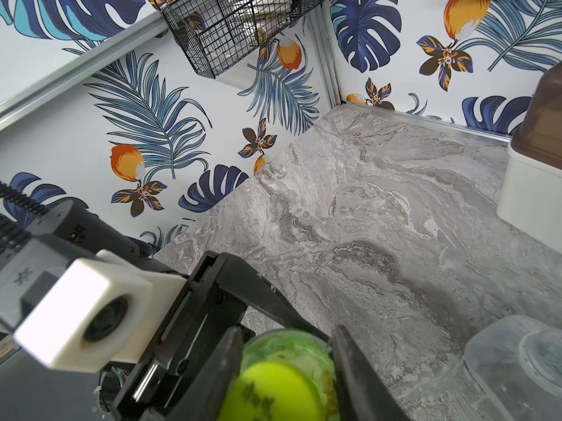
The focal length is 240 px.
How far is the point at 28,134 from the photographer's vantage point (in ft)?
1.582

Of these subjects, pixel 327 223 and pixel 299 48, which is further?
pixel 299 48

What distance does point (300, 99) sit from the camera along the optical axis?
0.735 meters

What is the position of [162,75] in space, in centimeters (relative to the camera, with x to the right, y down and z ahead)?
(-27.1, -28.8, 54.3)

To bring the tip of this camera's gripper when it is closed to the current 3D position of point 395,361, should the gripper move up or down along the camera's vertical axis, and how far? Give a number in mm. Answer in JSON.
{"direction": "down", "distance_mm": 137}

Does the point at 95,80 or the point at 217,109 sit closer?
the point at 95,80

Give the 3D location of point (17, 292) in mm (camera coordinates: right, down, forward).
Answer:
(-95, 28, 89)

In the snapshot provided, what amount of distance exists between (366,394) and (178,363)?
117 mm

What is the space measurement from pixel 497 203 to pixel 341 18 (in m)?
0.571

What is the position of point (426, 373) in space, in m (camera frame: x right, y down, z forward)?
(0.181, 0.189, 0.290)

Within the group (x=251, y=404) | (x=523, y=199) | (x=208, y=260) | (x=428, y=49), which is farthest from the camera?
(x=428, y=49)

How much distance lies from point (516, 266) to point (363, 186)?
27.4 centimetres

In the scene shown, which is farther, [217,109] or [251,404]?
[217,109]

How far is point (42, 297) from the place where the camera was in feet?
0.284

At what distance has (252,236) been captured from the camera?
556 millimetres

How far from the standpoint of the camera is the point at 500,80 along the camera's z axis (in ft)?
1.383

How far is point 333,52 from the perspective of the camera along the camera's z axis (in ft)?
2.332

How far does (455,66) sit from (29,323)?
2.170 feet

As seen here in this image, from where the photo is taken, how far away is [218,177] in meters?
0.708

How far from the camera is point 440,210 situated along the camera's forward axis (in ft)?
1.354

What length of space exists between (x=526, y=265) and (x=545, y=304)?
5.1cm

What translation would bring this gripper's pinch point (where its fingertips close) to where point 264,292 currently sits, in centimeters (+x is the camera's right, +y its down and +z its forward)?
(-1.4, -0.3, 4.9)

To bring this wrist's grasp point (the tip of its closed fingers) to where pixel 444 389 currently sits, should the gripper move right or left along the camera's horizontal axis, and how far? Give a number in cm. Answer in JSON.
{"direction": "right", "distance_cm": 19.0}

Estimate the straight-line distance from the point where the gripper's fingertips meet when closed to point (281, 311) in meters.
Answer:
0.038

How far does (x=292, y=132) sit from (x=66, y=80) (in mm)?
543

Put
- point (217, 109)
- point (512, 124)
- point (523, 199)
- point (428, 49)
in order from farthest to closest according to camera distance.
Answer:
point (217, 109)
point (428, 49)
point (512, 124)
point (523, 199)

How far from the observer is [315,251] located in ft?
1.515
